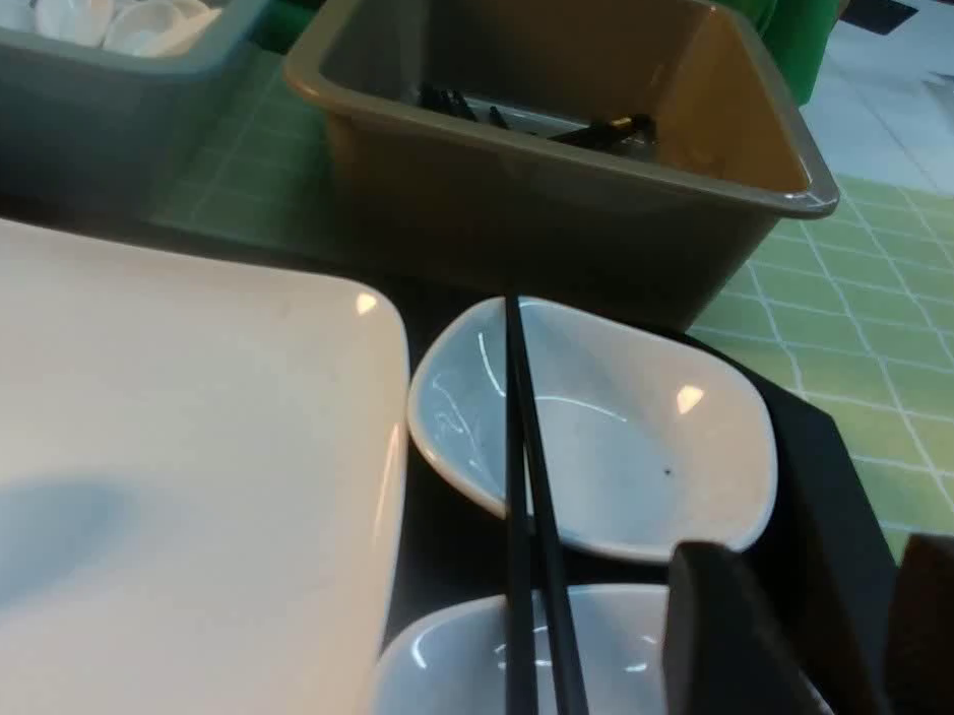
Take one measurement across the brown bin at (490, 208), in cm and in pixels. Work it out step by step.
True size ~ 22.2 cm
Edges: (290, 82), (837, 192)
Apparent size = sqrt((837 - 290)**2 + (192 - 82)**2) = 558 px
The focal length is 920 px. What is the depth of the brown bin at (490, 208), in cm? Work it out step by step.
Distance = focal length * true size / apparent size = 920 * 22.2 / 558 = 36.6 cm
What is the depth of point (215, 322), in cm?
36.5
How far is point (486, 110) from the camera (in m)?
0.599
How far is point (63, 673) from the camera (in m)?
0.239
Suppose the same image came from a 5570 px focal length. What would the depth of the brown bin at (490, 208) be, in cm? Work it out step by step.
Distance = focal length * true size / apparent size = 5570 * 22.2 / 558 = 221.6 cm
